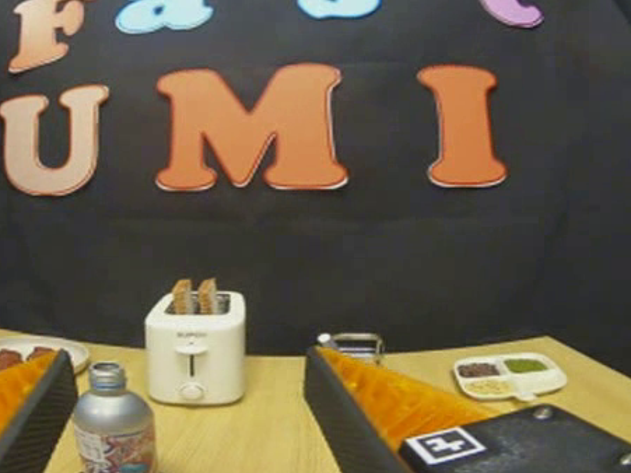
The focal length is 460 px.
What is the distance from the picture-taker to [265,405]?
58.1 cm

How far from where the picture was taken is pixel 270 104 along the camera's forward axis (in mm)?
851

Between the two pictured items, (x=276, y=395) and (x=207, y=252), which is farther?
(x=207, y=252)

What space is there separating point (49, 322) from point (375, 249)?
0.733 m

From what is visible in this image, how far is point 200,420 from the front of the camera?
516 millimetres

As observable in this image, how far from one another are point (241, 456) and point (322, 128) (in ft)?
2.166

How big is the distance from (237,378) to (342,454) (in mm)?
502

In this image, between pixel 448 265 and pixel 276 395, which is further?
pixel 448 265

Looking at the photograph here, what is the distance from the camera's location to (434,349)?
88.8 cm

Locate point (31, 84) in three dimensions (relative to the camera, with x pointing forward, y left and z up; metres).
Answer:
(0.850, 0.637, 0.404)

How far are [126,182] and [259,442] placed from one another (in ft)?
2.135

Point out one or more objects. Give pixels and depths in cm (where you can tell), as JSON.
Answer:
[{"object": "small silver bottle", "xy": [115, 437], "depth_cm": 30.5}, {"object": "white divided dish", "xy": [509, 374], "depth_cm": 61.4}, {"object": "metal-rimmed cup", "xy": [354, 346]}, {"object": "white toaster", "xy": [195, 349], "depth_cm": 55.4}]

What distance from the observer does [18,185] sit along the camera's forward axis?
870mm

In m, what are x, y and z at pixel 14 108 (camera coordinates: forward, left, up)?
(0.854, 0.683, 0.341)

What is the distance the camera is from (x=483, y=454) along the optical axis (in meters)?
0.081

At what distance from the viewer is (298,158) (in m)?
0.859

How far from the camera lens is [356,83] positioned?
0.847 m

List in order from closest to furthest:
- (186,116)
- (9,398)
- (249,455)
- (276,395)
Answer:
(9,398) → (249,455) → (276,395) → (186,116)
